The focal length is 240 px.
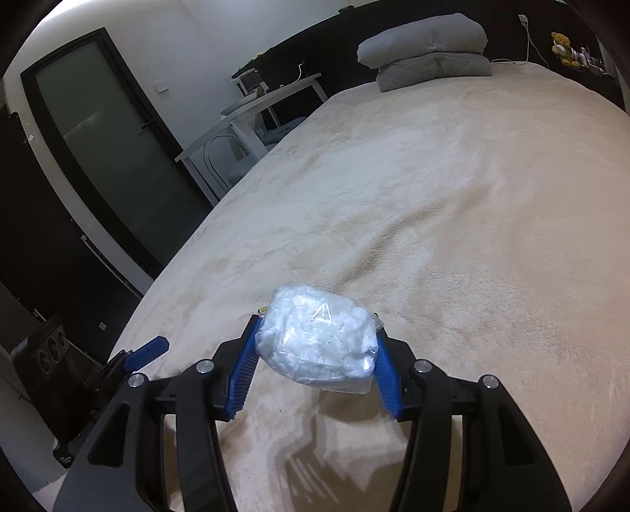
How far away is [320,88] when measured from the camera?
4.757 ft

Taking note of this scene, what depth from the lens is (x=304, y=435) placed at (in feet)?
0.497

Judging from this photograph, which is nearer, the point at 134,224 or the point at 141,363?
the point at 141,363

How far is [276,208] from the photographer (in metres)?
0.439

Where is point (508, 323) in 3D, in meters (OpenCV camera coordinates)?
(0.146, 0.046, 0.131)

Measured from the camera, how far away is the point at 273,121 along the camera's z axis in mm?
1773

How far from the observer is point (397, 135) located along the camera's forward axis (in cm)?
44.8

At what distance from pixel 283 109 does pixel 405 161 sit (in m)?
1.740

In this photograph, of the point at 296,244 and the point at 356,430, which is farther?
the point at 296,244

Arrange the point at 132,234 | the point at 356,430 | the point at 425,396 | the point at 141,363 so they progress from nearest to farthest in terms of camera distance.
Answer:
the point at 425,396
the point at 356,430
the point at 141,363
the point at 132,234

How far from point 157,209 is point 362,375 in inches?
58.88

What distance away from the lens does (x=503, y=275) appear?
0.153 metres

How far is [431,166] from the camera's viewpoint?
1.002 ft

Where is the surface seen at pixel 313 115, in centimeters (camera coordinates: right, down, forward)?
(0.6, -74.1, 107.6)

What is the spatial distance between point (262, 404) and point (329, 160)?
1.573 ft

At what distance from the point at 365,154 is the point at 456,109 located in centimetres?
29.4

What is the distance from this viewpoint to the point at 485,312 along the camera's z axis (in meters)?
0.147
